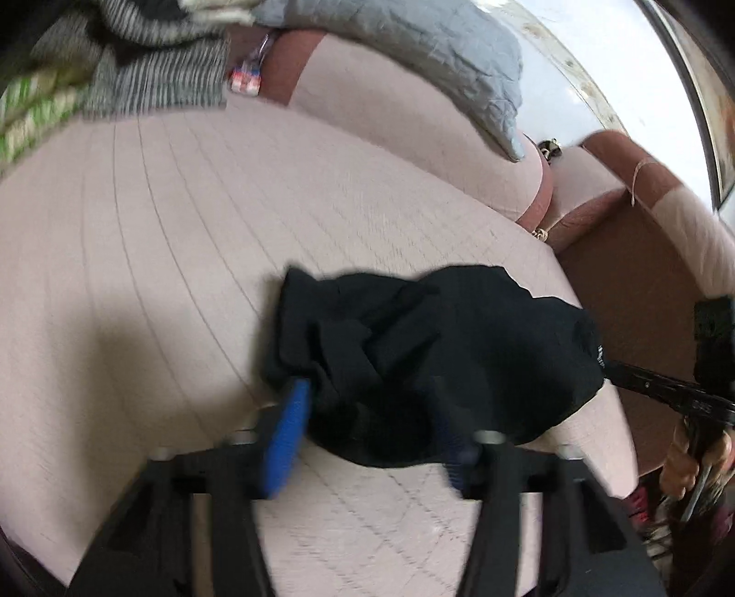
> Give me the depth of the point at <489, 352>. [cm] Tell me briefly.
Depth: 23.5 centimetres.
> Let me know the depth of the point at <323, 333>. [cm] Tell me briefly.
Depth: 15.6 centimetres.
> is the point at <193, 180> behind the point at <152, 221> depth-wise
yes
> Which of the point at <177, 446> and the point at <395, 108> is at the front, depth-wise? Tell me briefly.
The point at <177, 446>, by the look of it.
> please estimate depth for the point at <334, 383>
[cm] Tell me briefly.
Roughly 14.3 centimetres.
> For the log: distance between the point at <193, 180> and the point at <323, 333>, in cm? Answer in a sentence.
I'd say 19.6 centimetres.
